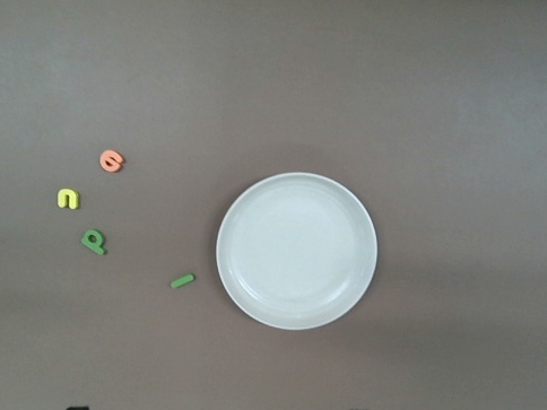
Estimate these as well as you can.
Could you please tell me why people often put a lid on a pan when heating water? A lid keeps heat and steam in, so the water boils sooner.
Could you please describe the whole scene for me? The view looks down on a plain, brownish-grey surface with a round, pale dish on it. To the left of the dish are a few small, colourful pieces that look like toy letters. The rest of the surface is mostly bare.
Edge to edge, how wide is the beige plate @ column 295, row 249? 199 mm
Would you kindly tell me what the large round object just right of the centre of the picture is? It is a plate with nothing on it.
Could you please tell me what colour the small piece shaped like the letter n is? The n-shaped piece is yellow.
